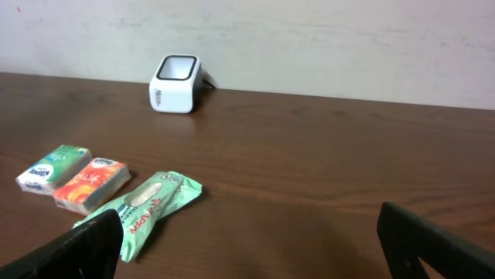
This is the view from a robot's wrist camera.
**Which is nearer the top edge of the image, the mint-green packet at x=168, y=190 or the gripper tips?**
the mint-green packet at x=168, y=190

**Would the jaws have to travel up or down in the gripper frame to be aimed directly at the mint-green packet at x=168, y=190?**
down

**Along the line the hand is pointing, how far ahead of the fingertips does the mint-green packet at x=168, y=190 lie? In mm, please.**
around 168 mm

